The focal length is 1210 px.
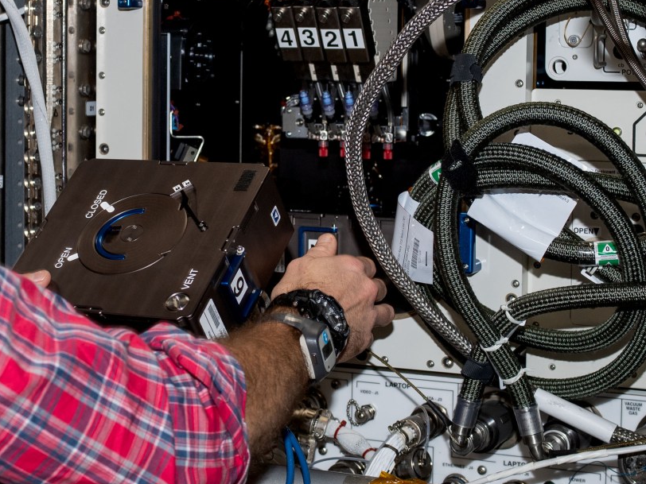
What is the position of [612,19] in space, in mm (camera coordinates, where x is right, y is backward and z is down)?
(527, -2244, -409)

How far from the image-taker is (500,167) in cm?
240

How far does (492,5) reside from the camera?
7.80 feet

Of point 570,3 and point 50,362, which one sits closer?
point 50,362

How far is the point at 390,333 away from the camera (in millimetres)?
2564

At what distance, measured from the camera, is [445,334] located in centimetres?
241

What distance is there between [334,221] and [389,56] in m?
0.49

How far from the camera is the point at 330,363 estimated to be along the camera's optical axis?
6.53 feet

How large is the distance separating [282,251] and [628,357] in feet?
2.21

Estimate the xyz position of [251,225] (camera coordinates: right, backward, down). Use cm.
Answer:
(-12, -210, -3)

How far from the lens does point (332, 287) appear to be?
2094 millimetres

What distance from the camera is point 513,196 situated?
2.45 m

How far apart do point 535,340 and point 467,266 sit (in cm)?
21

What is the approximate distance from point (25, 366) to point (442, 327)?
1.13 m

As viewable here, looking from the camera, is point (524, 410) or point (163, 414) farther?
point (524, 410)

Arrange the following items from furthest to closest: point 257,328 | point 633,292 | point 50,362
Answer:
1. point 633,292
2. point 257,328
3. point 50,362

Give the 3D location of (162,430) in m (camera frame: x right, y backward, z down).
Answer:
(-0.21, -1.56, 0.24)

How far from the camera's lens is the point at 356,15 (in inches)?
98.0

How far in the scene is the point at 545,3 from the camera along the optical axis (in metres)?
2.31

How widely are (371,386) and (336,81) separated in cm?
65

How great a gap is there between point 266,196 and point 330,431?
0.68 metres

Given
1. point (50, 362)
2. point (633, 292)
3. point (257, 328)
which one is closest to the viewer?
point (50, 362)

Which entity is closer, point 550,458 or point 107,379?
point 107,379
